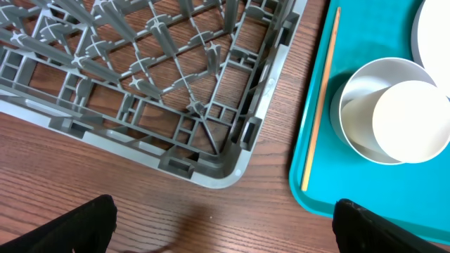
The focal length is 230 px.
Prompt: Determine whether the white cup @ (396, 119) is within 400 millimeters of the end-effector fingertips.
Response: Yes

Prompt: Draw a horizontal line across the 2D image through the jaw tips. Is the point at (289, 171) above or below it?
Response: Above

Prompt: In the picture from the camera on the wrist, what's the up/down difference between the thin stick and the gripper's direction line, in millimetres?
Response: 1 millimeter up

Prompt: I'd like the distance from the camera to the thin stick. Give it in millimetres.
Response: 291 millimeters

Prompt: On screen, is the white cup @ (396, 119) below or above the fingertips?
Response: Above

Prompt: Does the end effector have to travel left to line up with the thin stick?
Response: No

